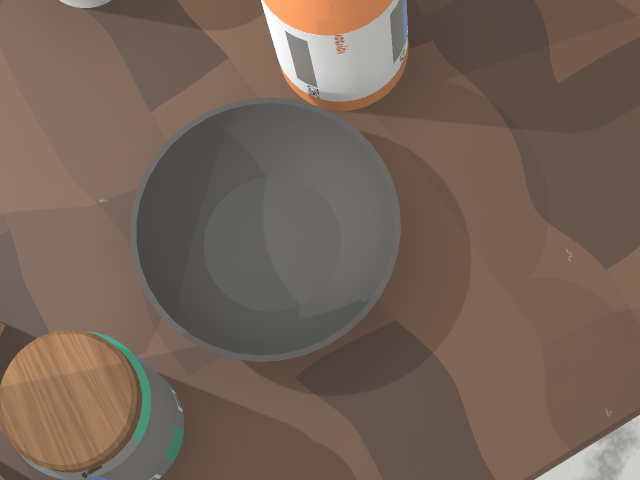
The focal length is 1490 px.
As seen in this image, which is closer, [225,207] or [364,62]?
[364,62]

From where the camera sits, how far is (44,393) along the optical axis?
623mm

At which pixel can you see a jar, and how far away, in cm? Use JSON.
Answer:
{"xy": [89, 409], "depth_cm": 61.9}

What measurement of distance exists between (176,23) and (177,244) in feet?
0.403

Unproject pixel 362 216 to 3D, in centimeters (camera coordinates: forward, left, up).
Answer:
(73.2, -2.1, 1.2)

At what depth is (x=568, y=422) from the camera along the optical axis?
2.347ft

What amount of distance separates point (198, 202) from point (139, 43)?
96 mm

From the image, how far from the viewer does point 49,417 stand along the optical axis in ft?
2.034

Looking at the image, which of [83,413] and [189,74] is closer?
[83,413]

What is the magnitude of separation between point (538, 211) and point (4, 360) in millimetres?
276

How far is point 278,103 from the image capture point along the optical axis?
723 millimetres

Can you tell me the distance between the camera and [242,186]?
751mm

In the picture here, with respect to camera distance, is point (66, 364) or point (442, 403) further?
point (442, 403)

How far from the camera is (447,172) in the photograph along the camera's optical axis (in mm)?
749

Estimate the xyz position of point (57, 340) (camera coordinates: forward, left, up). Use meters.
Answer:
(0.627, 0.111, -0.042)

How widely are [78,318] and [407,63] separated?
0.693ft

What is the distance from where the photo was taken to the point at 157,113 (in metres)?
0.768

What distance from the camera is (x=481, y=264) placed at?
2.417 feet
